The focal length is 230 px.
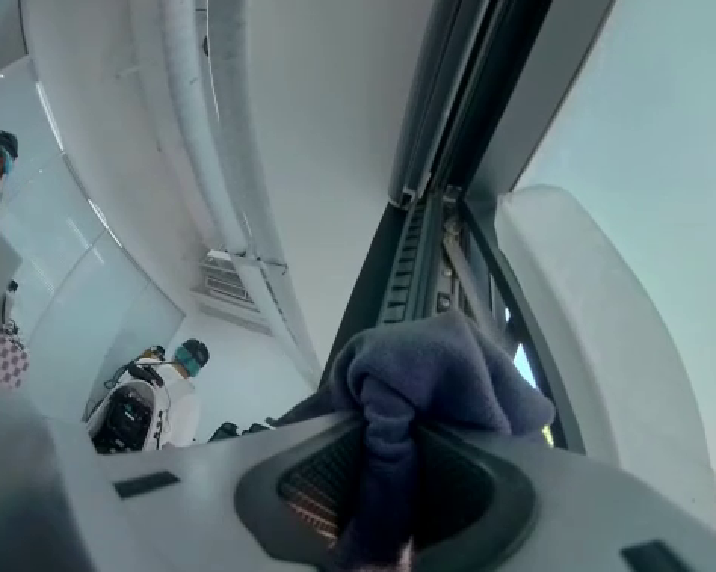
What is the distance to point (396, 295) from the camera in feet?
0.508

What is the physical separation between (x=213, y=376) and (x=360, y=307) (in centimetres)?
438.8

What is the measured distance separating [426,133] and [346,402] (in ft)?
0.668

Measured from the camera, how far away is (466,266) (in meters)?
0.191

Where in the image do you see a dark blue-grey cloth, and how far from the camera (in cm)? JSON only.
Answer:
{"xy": [423, 381], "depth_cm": 8.7}

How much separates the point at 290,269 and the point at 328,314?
0.227 m

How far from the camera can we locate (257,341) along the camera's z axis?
3.850 meters

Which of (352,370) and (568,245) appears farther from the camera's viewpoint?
(568,245)

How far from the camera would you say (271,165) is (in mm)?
397

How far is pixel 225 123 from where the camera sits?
0.551 meters

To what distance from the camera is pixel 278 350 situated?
3764 mm

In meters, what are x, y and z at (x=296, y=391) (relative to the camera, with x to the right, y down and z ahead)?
(-0.997, 1.640, 3.390)

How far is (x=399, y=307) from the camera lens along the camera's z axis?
0.149 metres

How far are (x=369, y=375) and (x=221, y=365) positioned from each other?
4426 millimetres

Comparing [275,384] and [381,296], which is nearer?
[381,296]

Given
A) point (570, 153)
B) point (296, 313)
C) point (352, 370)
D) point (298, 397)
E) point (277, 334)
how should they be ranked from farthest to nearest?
point (298, 397)
point (277, 334)
point (296, 313)
point (570, 153)
point (352, 370)

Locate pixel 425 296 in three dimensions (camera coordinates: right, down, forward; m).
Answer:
(0.046, 0.007, 0.152)

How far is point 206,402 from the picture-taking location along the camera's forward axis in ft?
10.607
